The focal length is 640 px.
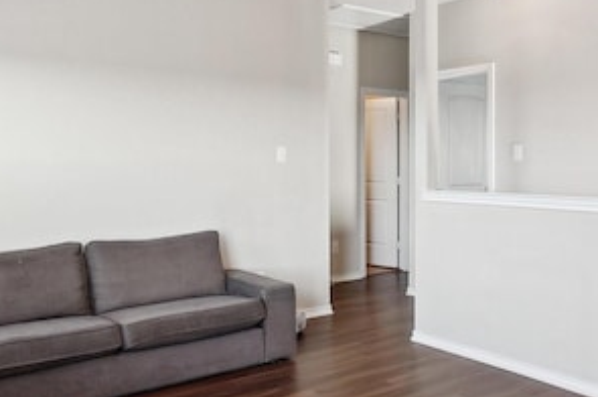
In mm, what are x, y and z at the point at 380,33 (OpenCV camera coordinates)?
(873, -1752, 6694)

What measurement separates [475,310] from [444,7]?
308 centimetres

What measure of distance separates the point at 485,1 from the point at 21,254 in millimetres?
4090

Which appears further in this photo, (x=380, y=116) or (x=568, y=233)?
(x=380, y=116)

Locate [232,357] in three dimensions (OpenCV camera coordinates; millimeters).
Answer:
(-375, 921, 3818)

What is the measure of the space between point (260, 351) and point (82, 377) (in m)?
1.01

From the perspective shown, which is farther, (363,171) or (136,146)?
(363,171)

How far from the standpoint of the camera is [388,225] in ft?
23.5

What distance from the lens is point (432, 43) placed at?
4.27 metres

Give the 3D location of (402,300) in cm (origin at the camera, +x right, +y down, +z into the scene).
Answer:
(93, 90, 566)

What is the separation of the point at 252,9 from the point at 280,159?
1.13 metres

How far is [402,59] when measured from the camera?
273 inches

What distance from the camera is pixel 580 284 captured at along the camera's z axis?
132 inches

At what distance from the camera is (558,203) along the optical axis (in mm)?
3460

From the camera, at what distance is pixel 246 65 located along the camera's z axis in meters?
4.73

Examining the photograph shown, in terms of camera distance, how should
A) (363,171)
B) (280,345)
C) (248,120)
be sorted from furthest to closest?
1. (363,171)
2. (248,120)
3. (280,345)

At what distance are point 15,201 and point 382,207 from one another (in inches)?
167

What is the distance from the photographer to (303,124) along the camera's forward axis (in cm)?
504

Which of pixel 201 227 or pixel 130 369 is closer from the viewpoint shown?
pixel 130 369

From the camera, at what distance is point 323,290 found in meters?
5.21

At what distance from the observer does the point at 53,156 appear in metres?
4.00

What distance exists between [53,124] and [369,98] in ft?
12.7

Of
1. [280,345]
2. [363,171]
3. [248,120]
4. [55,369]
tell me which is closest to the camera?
[55,369]
